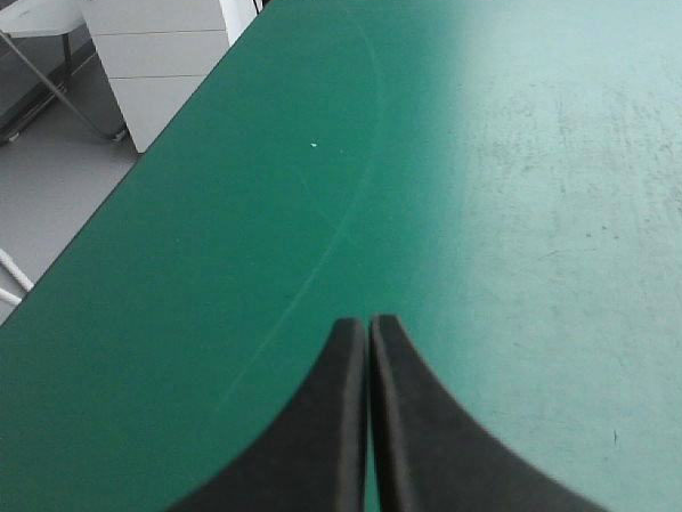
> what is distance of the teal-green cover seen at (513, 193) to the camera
16.5 inches or so.
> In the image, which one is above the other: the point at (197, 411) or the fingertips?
The fingertips appear above the point at (197, 411) in the image.
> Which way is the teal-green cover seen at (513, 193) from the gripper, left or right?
It's right for the teal-green cover seen at (513, 193).
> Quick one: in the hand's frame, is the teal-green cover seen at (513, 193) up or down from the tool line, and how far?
Move 2.5 inches down.
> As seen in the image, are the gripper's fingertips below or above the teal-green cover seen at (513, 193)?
The gripper's fingertips appear below the teal-green cover seen at (513, 193) in the image.
